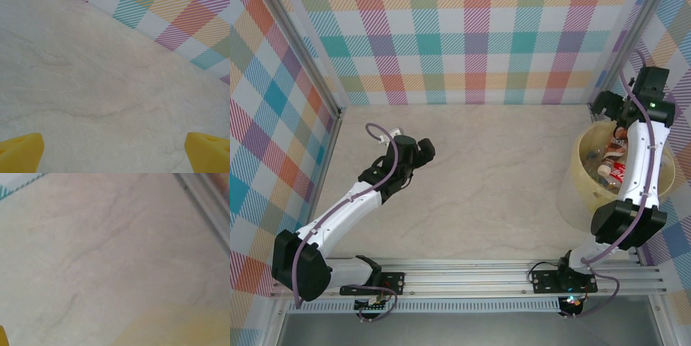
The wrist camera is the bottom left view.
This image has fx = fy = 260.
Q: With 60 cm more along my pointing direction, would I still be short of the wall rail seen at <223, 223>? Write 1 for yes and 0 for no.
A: 0
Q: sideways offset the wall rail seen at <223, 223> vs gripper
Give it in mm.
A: 150 mm right.
